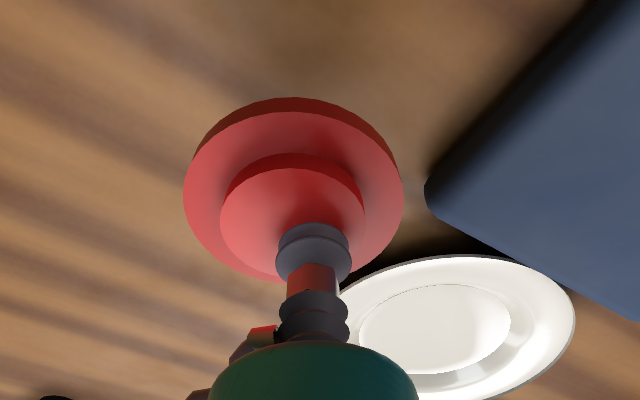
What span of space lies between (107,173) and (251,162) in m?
0.096

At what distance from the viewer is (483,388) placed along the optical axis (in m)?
0.253

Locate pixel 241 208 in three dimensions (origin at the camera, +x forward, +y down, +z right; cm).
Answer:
(10.5, 0.2, -2.0)

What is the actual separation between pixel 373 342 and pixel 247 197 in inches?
6.41

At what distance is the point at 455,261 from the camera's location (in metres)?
0.185

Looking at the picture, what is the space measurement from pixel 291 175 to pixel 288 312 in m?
0.031

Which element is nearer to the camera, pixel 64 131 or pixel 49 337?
pixel 64 131

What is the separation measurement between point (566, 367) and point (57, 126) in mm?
304

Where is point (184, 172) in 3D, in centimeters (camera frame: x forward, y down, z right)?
(17.1, -1.1, -5.5)

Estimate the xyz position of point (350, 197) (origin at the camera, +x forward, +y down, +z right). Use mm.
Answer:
(104, -1, 8)

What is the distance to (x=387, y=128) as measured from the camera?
159mm

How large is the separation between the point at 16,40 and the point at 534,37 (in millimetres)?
171

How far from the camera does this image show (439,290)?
209 mm

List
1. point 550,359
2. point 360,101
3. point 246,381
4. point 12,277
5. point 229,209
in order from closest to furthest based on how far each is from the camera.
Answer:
point 246,381 → point 229,209 → point 360,101 → point 12,277 → point 550,359

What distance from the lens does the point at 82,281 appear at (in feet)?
0.691

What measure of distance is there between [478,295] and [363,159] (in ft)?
0.459

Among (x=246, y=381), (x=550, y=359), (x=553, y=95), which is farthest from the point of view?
(x=550, y=359)

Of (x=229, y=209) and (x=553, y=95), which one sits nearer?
(x=229, y=209)

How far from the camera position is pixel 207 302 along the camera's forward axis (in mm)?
221

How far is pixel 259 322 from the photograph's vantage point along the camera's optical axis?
0.232 meters

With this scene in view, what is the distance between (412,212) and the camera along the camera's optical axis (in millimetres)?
185

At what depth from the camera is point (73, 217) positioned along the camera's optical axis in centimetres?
18.5

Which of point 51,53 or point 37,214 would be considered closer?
point 51,53
